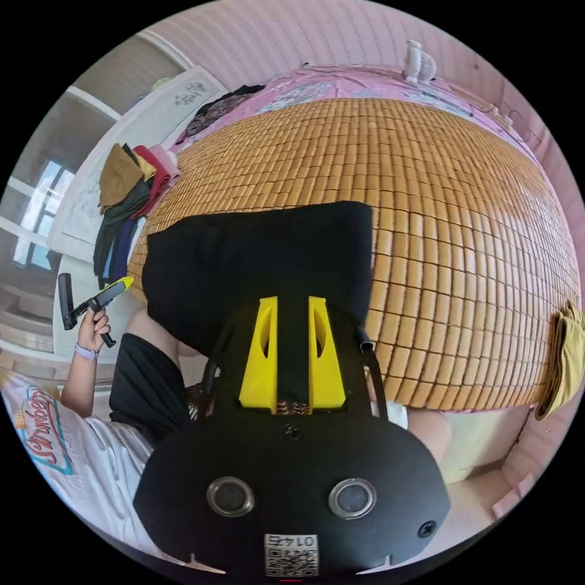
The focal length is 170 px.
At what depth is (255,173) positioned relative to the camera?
39.2 centimetres

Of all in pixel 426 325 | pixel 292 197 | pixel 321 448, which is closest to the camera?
pixel 321 448

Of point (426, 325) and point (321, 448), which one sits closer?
point (321, 448)

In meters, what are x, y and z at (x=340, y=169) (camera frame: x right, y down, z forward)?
(0.102, -0.284, 0.309)

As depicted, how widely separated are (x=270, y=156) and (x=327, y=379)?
0.561m

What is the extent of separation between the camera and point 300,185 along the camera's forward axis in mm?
335

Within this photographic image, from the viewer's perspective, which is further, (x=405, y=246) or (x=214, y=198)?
(x=214, y=198)

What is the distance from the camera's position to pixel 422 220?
235mm

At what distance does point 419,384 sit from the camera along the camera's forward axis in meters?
0.201

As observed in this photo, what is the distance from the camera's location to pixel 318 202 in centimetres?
31.2

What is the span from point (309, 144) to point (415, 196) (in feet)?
1.042

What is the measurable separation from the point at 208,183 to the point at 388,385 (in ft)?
2.374

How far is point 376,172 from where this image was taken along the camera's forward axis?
278 millimetres

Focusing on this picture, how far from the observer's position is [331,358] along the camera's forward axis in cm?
7.4

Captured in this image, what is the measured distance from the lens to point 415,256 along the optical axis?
0.766 ft

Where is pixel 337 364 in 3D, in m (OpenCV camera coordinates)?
(0.019, 0.030, 0.072)

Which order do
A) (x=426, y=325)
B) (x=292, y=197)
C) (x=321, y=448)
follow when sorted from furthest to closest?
(x=292, y=197), (x=426, y=325), (x=321, y=448)

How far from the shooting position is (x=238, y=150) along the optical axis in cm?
45.4

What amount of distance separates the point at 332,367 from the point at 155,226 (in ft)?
2.758

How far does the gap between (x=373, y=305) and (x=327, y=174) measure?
0.977ft

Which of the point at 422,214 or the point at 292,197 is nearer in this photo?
the point at 422,214

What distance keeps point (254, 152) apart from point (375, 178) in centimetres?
39.6

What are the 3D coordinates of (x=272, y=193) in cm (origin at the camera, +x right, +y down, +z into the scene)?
(-5.2, -24.4, 35.6)
